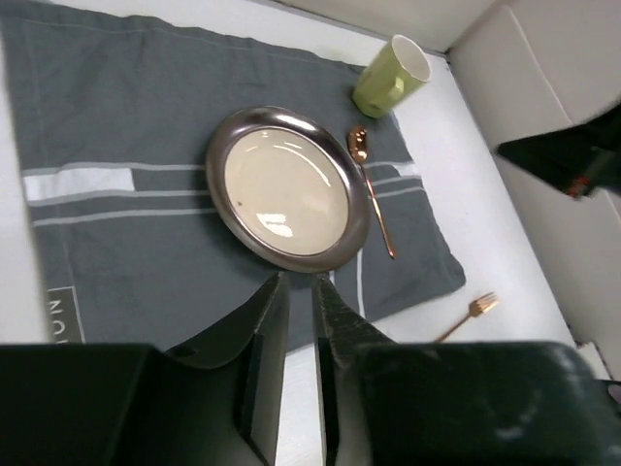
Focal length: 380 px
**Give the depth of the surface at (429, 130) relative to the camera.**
approx. 28.6 inches

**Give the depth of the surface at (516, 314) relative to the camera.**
approx. 26.3 inches

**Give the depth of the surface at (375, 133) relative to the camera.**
approx. 24.2 inches

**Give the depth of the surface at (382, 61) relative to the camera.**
approx. 22.0 inches

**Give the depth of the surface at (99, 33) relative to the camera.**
approx. 16.1 inches

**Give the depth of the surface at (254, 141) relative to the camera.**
approx. 18.4 inches

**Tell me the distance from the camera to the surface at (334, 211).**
approx. 19.7 inches

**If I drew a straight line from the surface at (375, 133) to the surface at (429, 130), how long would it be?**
approx. 6.7 inches

